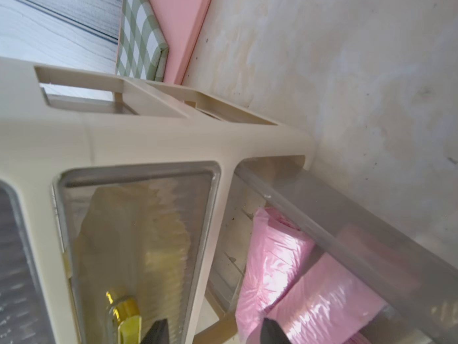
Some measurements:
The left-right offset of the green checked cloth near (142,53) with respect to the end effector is 10.8 centimeters to the left.
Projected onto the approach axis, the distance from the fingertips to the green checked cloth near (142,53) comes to 30.2 centimeters.
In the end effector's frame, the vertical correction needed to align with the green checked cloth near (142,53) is 11.7 centimeters up.
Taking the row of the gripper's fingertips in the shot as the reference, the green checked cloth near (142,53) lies above it.
